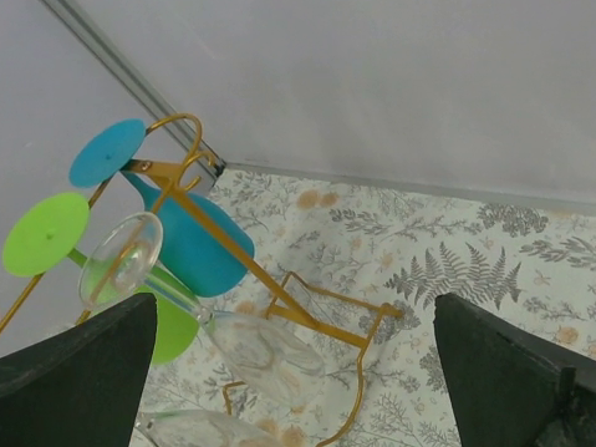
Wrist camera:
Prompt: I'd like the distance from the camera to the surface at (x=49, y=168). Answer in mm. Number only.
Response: 764

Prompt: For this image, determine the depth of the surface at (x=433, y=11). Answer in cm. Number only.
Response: 43.6

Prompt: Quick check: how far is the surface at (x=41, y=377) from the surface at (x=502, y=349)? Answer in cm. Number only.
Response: 8.8

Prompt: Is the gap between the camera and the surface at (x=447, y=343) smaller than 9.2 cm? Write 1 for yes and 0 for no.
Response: 0

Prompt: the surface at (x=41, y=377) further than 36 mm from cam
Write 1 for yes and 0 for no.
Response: 1

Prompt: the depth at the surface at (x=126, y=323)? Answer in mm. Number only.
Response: 123

